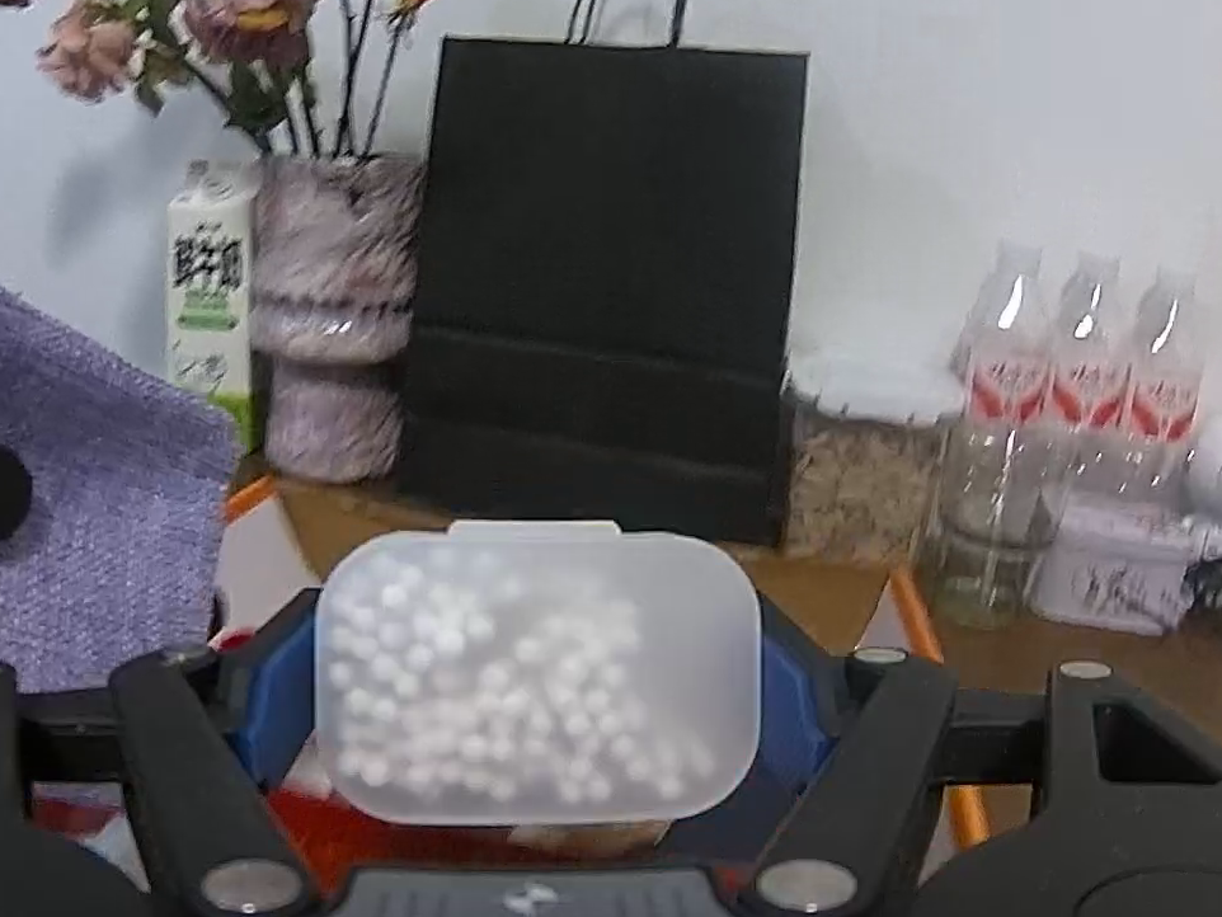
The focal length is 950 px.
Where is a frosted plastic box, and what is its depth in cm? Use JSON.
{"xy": [540, 676], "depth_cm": 11.2}
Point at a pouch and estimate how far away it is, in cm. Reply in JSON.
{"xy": [51, 498], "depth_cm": 17.7}
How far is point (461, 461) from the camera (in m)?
0.649
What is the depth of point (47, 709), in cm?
8.5
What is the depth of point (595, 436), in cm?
61.8
